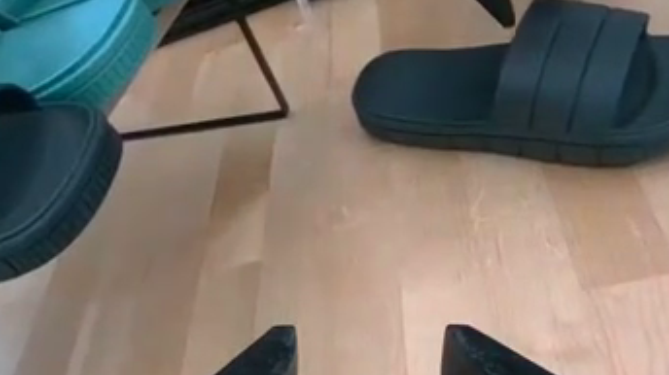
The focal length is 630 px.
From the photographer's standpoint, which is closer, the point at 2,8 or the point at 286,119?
the point at 2,8

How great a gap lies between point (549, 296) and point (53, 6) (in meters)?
0.339

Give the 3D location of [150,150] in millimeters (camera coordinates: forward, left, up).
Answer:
(571, 168, 33)

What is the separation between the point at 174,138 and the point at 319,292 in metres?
0.260

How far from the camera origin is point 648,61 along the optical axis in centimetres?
39.0

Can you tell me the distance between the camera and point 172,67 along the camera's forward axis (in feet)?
2.236

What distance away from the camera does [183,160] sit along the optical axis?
0.541 m

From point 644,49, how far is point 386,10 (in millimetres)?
267

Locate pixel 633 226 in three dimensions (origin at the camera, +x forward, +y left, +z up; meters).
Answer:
(0.343, -0.159, -0.021)

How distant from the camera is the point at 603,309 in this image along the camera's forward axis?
1.025 ft

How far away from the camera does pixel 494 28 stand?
52.1 centimetres

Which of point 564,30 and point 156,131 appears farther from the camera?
point 156,131

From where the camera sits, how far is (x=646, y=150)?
36.0 centimetres

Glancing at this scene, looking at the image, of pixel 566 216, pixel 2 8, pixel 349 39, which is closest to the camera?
pixel 566 216

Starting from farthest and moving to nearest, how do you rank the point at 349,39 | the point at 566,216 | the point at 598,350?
the point at 349,39, the point at 566,216, the point at 598,350

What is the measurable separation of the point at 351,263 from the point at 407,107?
0.117 meters

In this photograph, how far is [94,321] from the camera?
17.00 inches

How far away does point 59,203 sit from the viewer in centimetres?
22.7

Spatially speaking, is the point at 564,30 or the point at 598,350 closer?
the point at 598,350

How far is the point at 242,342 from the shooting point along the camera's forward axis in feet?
1.223

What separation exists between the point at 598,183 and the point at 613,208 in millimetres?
22

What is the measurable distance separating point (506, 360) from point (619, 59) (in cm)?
32.2

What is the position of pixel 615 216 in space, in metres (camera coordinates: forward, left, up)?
(0.351, -0.153, -0.017)
